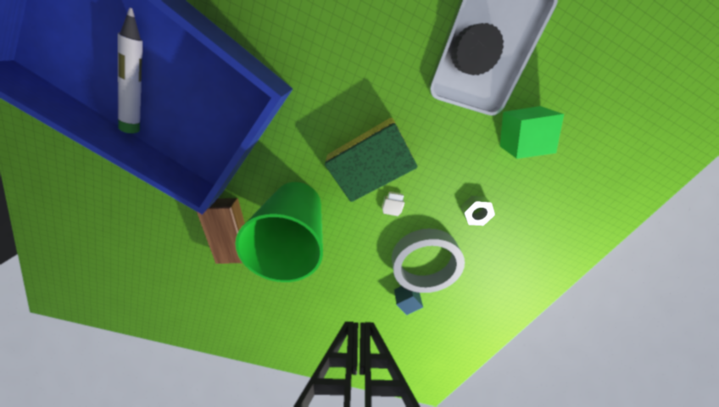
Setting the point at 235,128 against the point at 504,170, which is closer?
the point at 235,128

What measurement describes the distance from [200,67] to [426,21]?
223mm

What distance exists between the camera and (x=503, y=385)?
6.874 feet

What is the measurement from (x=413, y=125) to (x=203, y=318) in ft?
1.485

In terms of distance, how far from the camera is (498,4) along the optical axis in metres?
0.254

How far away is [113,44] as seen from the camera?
26.7 centimetres

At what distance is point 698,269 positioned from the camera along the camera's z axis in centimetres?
152.8

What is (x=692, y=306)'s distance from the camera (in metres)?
1.676

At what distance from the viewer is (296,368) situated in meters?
0.540

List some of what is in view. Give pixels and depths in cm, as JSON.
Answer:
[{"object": "cube", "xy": [531, 131], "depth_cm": 27.5}, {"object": "tray", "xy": [517, 52], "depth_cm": 27.3}, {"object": "nut", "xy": [478, 215], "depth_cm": 36.1}, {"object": "cup", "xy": [283, 237], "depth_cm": 34.1}, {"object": "cap", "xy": [477, 48], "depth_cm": 25.4}, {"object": "plug", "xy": [392, 203], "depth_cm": 34.8}]

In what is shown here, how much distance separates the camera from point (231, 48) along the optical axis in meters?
0.245

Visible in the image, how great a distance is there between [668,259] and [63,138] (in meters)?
2.336

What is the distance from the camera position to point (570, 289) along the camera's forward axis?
1600mm

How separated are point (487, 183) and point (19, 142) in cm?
54.7

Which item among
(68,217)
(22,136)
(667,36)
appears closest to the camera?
(667,36)

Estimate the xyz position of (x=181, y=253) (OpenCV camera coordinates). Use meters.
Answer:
(-0.253, 0.072, 0.399)

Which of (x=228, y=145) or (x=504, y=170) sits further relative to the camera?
(x=504, y=170)

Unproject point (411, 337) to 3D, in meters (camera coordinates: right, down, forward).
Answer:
(0.092, 0.236, 0.494)
